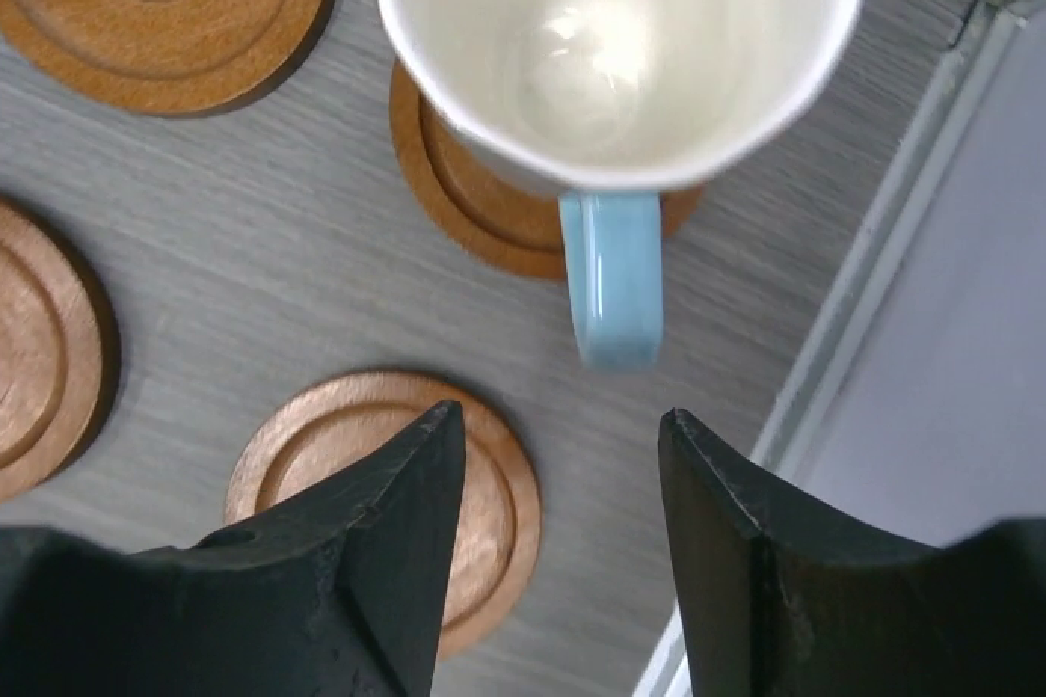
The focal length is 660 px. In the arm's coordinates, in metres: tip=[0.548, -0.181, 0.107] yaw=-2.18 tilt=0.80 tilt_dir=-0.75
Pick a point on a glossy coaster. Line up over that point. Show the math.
Glossy coaster: at (27, 326)
Where the gripper would land: (529, 371)
Error right in the picture ≈ -0.163 m
Error up in the picture ≈ 0.018 m
Picture right, in the arm's axes = (cos(yaw), sin(yaw)) = (cos(-2.18), sin(-2.18)) = (-0.572, -0.820)
Picture up, in the arm's axes = (-sin(yaw), cos(yaw)) = (0.820, -0.572)
Move = error right × picture right + error up × picture up = -0.163 × (-0.572, -0.820) + 0.018 × (0.820, -0.572) = (0.108, 0.123) m
New position = tip + move = (0.548, -0.181) + (0.108, 0.123) = (0.656, -0.058) m
Length of the move = √(0.108² + 0.123²) = 0.164 m
Lined up already (within 0.02 m)? 0.164 ≥ 0.02, so no
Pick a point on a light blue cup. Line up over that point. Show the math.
Light blue cup: at (610, 82)
Where the gripper would land: (529, 371)
Error right in the picture ≈ 0.026 m
Error up in the picture ≈ 0.097 m
Picture right, in the arm's axes = (cos(yaw), sin(yaw)) = (cos(-2.18), sin(-2.18)) = (-0.572, -0.820)
Picture up, in the arm's axes = (-sin(yaw), cos(yaw)) = (0.820, -0.572)
Move = error right × picture right + error up × picture up = 0.026 × (-0.572, -0.820) + 0.097 × (0.820, -0.572) = (0.065, -0.077) m
New position = tip + move = (0.548, -0.181) + (0.065, -0.077) = (0.613, -0.258) m
Length of the move = √(0.065² + (-0.077)²) = 0.101 m
Lined up already (within 0.02 m)? 0.101 ≥ 0.02, so no
